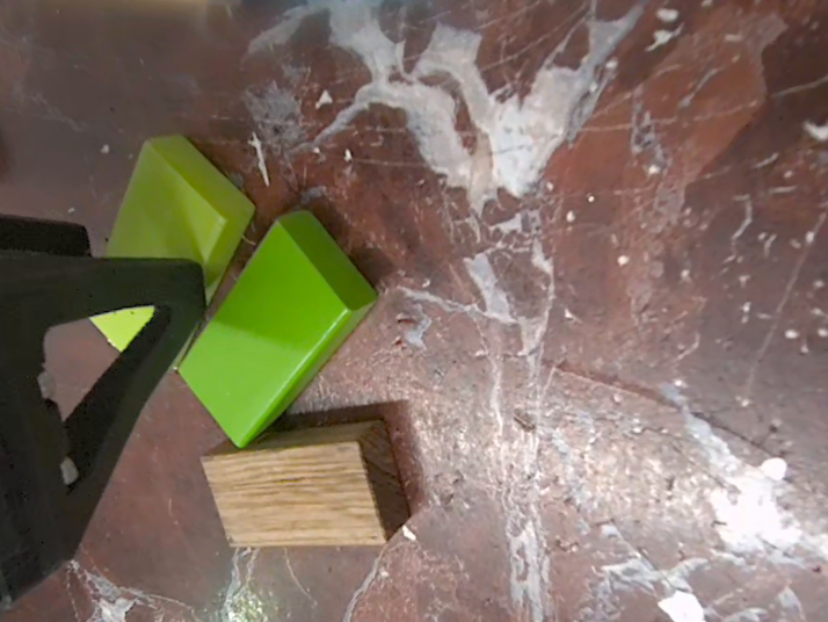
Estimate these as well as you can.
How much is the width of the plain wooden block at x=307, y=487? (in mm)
Maybe 33mm.
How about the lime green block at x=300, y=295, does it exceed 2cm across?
yep
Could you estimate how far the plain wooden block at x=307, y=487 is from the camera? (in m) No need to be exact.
Its depth is about 0.22m.
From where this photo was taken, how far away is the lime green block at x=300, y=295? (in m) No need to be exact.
Estimated at 0.20m.
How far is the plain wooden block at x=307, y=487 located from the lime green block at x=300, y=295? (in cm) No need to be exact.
About 5cm, straight-line.
